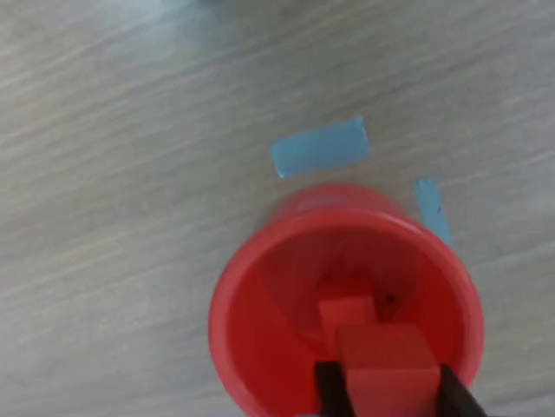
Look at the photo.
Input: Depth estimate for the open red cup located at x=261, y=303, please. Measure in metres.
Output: About 0.244 m
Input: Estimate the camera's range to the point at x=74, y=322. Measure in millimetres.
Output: About 278 mm
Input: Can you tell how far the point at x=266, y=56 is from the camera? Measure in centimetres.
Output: About 23.3 cm
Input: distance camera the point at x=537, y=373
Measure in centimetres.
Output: About 26.5 cm
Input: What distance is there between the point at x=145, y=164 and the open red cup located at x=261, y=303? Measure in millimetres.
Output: About 85 mm
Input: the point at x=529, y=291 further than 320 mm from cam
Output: No
